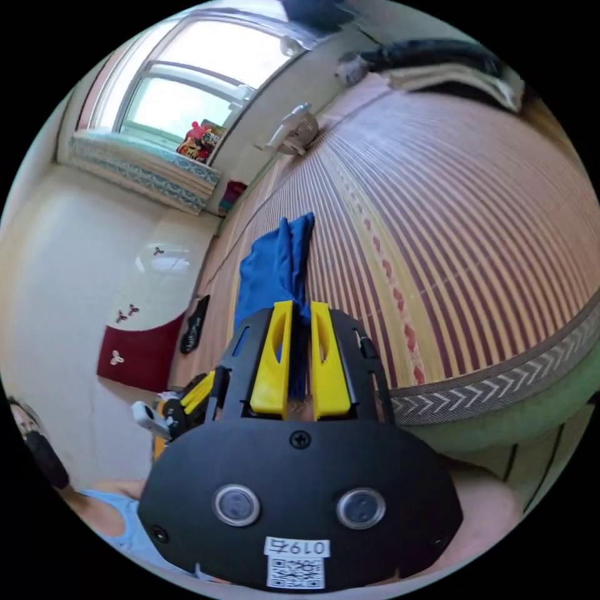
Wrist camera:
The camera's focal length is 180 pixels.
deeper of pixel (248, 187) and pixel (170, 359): Pixel (248, 187)
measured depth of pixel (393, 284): 20.6cm
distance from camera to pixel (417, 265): 18.4cm
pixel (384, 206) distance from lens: 24.1cm
